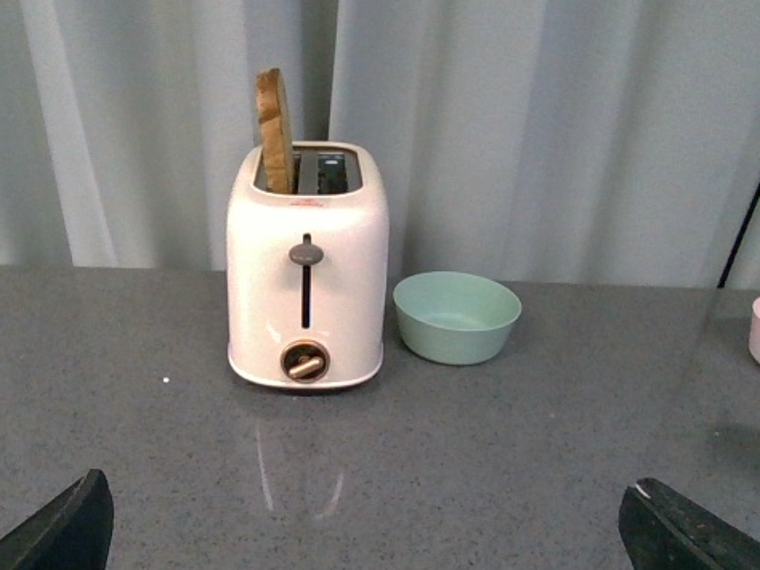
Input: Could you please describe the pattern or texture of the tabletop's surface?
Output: Finely speckled
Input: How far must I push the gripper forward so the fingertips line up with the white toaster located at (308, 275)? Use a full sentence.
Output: Along the gripper's pointing direction, the white toaster located at (308, 275) lies ahead of the fingertips by 36.1 centimetres.
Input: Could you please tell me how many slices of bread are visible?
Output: There is one slice of bread visible.
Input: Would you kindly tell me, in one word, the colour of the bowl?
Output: Green
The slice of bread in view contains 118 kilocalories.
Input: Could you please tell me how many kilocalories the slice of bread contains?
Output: The slice of bread contains 118 kilocalories.
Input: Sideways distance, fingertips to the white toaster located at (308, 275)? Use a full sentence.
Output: Relative to the jaws, the side-to-side position of the white toaster located at (308, 275) is 0.5 centimetres left.
